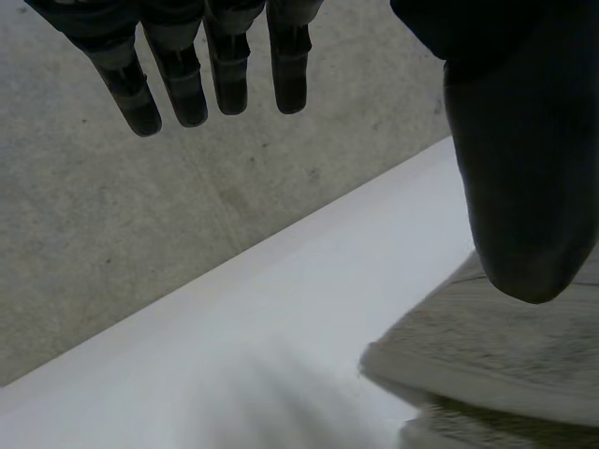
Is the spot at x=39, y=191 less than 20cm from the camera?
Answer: No.
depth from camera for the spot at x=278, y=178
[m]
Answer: Looks like 0.741m.
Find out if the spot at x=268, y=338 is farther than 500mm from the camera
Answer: No.
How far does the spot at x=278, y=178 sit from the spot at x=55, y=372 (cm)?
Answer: 48.5cm
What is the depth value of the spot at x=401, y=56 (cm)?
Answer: Roughly 87.5cm from the viewpoint.
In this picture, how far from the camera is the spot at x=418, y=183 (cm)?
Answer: 65.0cm.
